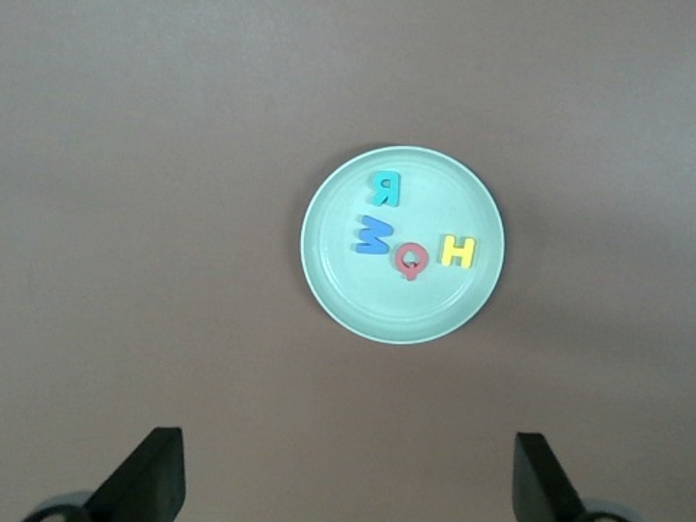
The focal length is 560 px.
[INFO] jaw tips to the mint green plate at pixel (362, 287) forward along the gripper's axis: 42.0 centimeters.
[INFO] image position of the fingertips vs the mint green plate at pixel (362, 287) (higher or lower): Lower.
